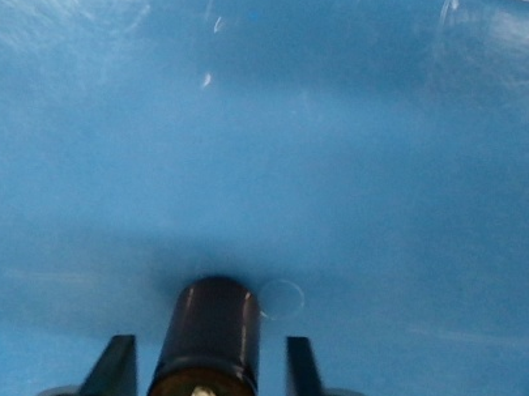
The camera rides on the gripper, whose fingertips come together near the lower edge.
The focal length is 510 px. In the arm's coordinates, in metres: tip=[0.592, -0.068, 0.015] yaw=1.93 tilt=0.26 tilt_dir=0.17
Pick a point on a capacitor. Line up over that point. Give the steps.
Capacitor: pixel (207, 353)
Where the gripper would land: (208, 381)
Gap right in the picture ≈ 0.003 m
Gap up in the picture ≈ 0.029 m
Picture right, in the arm's axes = (cos(yaw), sin(yaw)) = (cos(1.93), sin(1.93)) = (-0.352, 0.936)
Picture up, in the arm's axes = (-sin(yaw), cos(yaw)) = (-0.936, -0.352)
Move = gap right × picture right + gap up × picture up = 0.003 × (-0.352, 0.936) + 0.029 × (-0.936, -0.352) = (-0.028, -0.007) m
Goal = tip + move = (0.592, -0.068) + (-0.028, -0.007) = (0.564, -0.075) m
Distance to move = √((-0.028)² + (-0.007)²) = 0.029 m
Lined up before moving (within 0.02 m)? 0.029 ≥ 0.02, so no
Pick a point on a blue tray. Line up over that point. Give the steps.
Blue tray: pixel (367, 132)
Where the gripper would land: (208, 381)
Gap right in the picture ≈ 0.049 m
Gap up in the picture ≈ 0.079 m
Picture right, in the arm's axes = (cos(yaw), sin(yaw)) = (cos(1.93), sin(1.93)) = (-0.352, 0.936)
Picture up, in the arm's axes = (-sin(yaw), cos(yaw)) = (-0.936, -0.352)
Move = gap right × picture right + gap up × picture up = 0.049 × (-0.352, 0.936) + 0.079 × (-0.936, -0.352) = (-0.091, 0.018) m
Goal = tip + move = (0.592, -0.068) + (-0.091, 0.018) = (0.501, -0.050) m
Distance to move = √((-0.091)² + 0.018²) = 0.093 m
Lined up before moving (within 0.02 m)? 0.093 ≥ 0.02, so no
